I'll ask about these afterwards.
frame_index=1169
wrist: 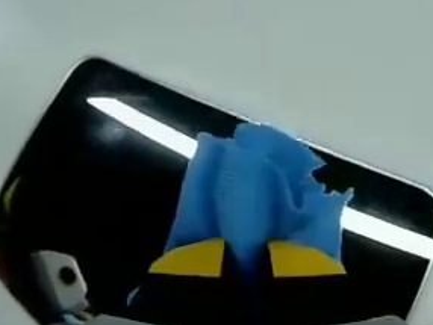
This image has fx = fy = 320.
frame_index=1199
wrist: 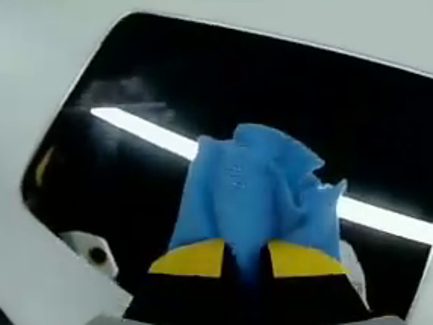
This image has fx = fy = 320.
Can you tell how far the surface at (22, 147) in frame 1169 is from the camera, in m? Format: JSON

{"value_m": 0.187}

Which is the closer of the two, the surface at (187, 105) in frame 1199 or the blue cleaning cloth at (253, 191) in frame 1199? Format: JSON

{"value": "blue cleaning cloth at (253, 191) in frame 1199"}

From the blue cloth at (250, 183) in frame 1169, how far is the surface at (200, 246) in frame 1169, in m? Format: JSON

{"value_m": 0.029}

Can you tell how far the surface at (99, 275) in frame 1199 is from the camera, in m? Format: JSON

{"value_m": 0.158}

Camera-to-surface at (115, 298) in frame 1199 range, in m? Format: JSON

{"value_m": 0.155}

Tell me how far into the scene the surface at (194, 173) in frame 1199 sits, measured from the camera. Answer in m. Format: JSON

{"value_m": 0.132}

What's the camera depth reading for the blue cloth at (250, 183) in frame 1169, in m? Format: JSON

{"value_m": 0.113}

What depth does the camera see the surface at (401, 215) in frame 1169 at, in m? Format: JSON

{"value_m": 0.126}

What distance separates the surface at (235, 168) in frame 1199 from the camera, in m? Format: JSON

{"value_m": 0.116}

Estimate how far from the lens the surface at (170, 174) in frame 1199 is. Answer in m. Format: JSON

{"value_m": 0.164}

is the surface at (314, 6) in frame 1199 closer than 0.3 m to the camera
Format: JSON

{"value": true}

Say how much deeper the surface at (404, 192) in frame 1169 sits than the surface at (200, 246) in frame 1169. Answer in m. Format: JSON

{"value_m": 0.022}

